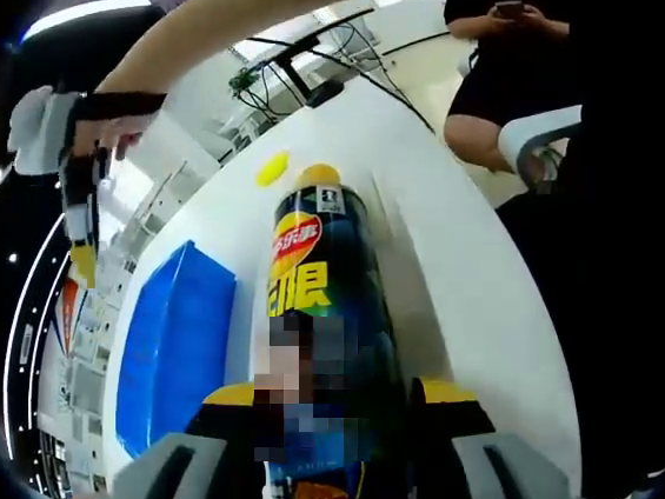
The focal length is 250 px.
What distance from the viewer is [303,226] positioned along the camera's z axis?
13.7cm

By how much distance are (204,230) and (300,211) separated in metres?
0.391

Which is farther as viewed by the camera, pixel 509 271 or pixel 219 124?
pixel 219 124

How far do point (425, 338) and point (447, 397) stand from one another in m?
0.054

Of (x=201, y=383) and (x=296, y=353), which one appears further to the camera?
(x=201, y=383)

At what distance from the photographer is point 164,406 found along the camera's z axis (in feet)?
0.427

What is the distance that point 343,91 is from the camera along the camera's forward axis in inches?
18.77

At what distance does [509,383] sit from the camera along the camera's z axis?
89mm

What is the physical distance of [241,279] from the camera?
271 millimetres

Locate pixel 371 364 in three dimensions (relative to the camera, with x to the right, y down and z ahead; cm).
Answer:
(1.5, 4.4, 8.8)

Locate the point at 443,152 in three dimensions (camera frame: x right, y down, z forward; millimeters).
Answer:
(103, -93, 205)

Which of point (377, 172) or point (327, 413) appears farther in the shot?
point (377, 172)

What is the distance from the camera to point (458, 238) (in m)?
0.153

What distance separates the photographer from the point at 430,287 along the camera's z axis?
0.481ft

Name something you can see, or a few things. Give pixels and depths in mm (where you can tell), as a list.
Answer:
- round yellow disc (271, 167): 406 mm
- white desk (474, 272): 134 mm
- blue box (173, 331): 173 mm
- chip can (323, 318): 97 mm
- lid (317, 175)

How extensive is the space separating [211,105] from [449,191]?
494.0 cm

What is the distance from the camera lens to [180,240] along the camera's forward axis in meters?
0.540

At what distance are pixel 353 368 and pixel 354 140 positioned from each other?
290 millimetres
